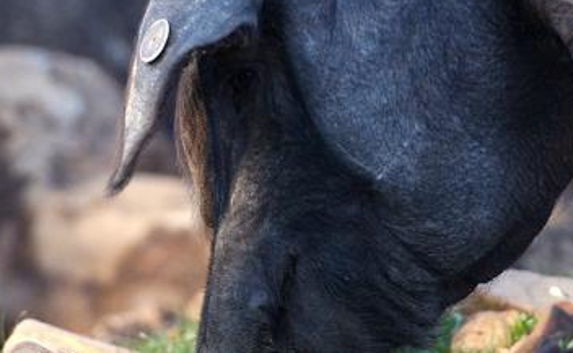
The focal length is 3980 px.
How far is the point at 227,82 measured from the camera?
836 cm

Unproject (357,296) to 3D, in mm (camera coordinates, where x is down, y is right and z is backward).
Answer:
(256, 151, -8460)

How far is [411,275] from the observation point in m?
8.44

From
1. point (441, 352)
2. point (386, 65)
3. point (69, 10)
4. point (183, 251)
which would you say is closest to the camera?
point (386, 65)

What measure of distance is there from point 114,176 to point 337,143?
1.76 ft

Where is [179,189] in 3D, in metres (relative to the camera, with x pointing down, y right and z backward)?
(0.06, -0.53, -19.64)

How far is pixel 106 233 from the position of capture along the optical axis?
1943 centimetres

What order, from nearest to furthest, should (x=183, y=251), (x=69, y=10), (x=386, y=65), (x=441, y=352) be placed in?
(x=386, y=65)
(x=441, y=352)
(x=183, y=251)
(x=69, y=10)

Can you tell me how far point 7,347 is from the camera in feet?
35.0

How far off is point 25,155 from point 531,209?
12.3m

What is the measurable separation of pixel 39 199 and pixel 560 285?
9041 mm

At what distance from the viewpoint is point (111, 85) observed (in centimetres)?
2180

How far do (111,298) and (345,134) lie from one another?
11108 mm

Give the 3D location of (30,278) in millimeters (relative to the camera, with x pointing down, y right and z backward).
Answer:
(510, -1276, -19842)

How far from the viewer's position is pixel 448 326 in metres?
11.2

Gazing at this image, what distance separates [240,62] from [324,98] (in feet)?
0.85

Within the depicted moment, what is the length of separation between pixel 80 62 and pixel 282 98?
1397 cm

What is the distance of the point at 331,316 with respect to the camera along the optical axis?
27.8ft

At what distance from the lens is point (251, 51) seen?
821cm

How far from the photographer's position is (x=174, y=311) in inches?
674

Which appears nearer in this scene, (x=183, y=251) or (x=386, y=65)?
(x=386, y=65)

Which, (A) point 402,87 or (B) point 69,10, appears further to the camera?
(B) point 69,10

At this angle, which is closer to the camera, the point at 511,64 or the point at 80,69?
the point at 511,64
